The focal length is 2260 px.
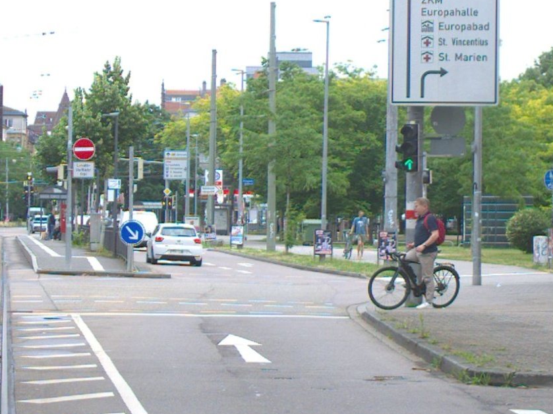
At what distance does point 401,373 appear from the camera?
21698mm

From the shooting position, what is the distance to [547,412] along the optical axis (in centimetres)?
1784

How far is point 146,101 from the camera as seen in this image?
75.2 metres

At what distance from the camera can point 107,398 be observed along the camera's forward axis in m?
17.9

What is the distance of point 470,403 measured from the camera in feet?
59.9

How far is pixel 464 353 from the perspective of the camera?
22.9 m

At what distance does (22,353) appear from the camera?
23569 mm

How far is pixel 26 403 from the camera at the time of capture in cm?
1763

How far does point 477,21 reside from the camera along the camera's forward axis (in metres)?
37.7
